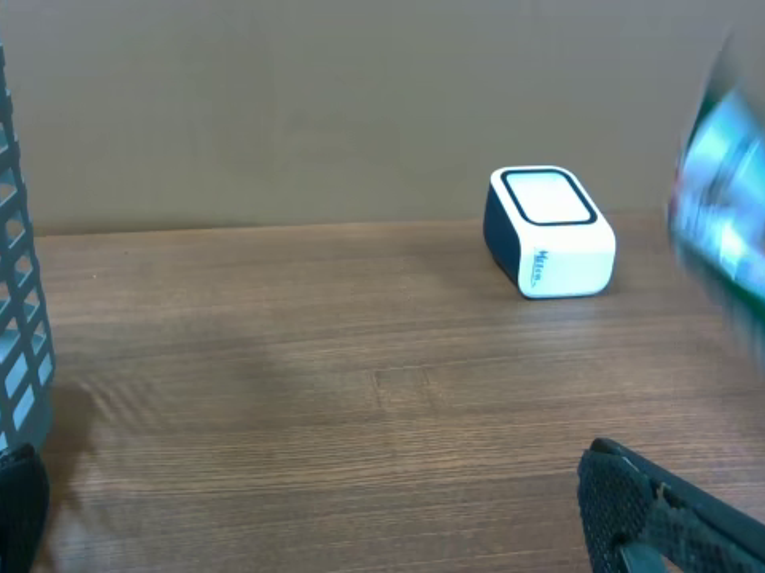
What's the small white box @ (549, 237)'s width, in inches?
4.7 inches
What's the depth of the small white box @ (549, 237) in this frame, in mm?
449 millimeters
